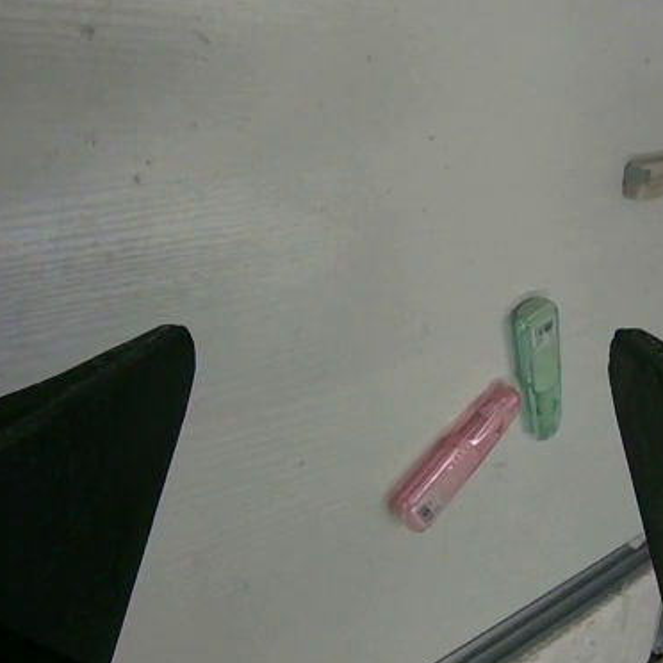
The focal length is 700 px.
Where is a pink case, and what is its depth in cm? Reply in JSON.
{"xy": [448, 464], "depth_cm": 33.7}
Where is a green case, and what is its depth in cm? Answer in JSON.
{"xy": [535, 321], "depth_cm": 34.6}
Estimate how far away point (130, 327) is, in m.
0.23
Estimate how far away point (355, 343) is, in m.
0.29
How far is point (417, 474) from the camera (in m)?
0.33
